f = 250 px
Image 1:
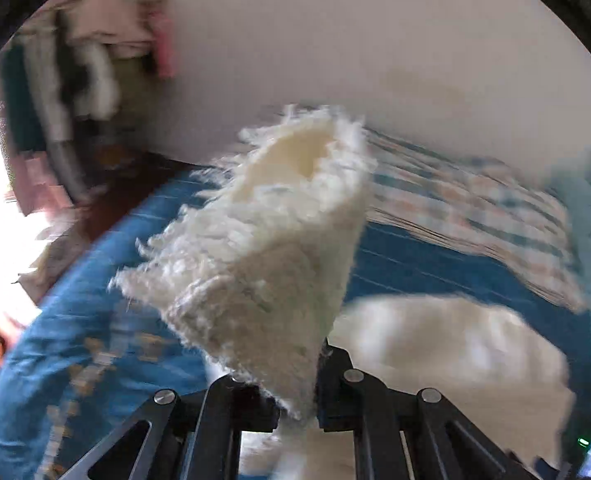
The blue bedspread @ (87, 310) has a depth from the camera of twenty-eight centimetres.
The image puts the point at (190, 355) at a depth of twenty-eight centimetres.
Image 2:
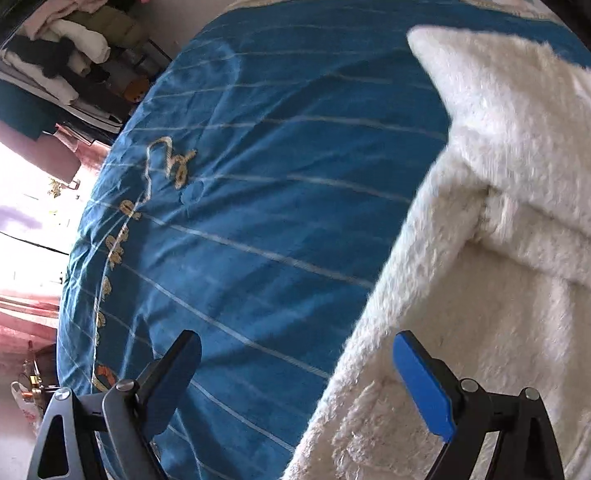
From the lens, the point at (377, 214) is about eighteen centimetres away.
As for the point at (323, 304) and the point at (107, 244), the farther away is the point at (107, 244).
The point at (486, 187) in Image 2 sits twelve centimetres from the camera.
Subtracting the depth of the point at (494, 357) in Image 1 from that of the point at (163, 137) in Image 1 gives one hundred twelve centimetres.
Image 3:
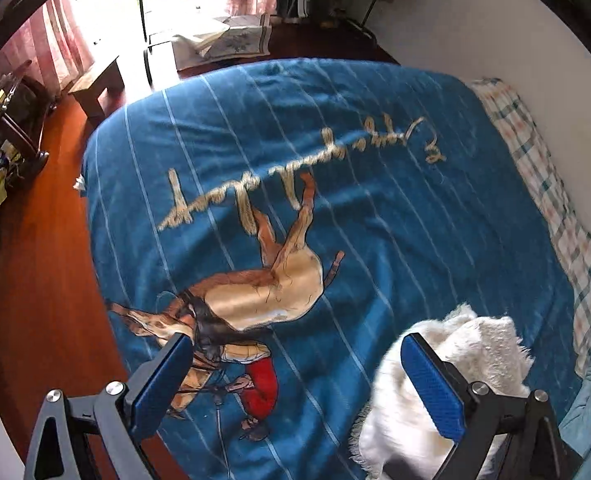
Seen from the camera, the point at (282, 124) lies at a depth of thirty-two centimetres.
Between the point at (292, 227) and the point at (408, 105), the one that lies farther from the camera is the point at (408, 105).
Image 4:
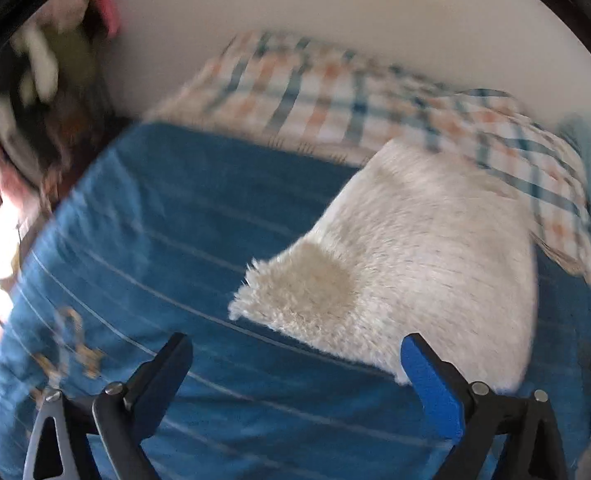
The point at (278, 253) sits twenty-eight centimetres from the camera.
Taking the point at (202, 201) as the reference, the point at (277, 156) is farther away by five centimetres.
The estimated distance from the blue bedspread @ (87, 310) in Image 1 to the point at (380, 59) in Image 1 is one hundred one centimetres.
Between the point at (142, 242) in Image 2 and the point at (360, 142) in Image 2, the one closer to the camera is the point at (360, 142) in Image 2.
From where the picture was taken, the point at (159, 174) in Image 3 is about twenty-seven centimetres away.
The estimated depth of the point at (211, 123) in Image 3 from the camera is thirty centimetres.
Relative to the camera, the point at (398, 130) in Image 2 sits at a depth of nineteen centimetres.
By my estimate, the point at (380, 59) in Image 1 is sixty-six centimetres from the camera.
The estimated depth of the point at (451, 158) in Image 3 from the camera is thirty-seven centimetres.
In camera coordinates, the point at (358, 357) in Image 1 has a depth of twenty-seven centimetres.
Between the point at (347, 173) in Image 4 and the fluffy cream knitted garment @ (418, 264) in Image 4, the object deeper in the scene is the point at (347, 173) in Image 4.
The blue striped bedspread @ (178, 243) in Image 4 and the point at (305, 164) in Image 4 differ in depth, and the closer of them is the blue striped bedspread @ (178, 243) in Image 4.
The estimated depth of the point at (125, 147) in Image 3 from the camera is twenty-seven centimetres.
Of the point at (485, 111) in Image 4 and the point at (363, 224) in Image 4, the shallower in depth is the point at (363, 224) in Image 4.
